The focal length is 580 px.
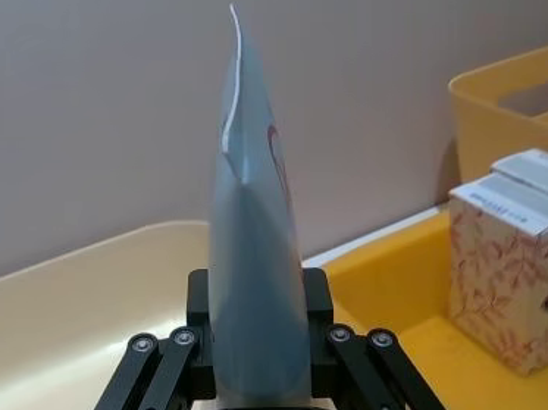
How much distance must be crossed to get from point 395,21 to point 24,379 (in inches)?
14.69

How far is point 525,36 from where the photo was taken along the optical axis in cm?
50.6

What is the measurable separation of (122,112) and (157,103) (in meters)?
0.03

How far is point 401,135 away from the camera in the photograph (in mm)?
488

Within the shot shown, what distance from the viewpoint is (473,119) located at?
0.43m

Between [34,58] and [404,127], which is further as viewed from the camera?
[404,127]

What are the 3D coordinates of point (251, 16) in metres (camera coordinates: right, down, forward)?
(-0.015, -0.128, 0.389)

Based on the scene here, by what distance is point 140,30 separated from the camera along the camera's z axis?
0.36 m

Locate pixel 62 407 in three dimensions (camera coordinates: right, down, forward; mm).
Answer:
(-137, 131, 370)

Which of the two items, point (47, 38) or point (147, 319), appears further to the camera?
point (147, 319)

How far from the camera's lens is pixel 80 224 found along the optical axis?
0.39 meters

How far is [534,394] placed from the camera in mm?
334

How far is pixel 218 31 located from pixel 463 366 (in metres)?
0.26

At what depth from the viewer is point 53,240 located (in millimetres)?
387

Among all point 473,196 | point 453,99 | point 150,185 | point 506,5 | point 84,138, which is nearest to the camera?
point 473,196

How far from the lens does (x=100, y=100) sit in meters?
0.36

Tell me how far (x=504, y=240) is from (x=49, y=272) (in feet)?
0.92
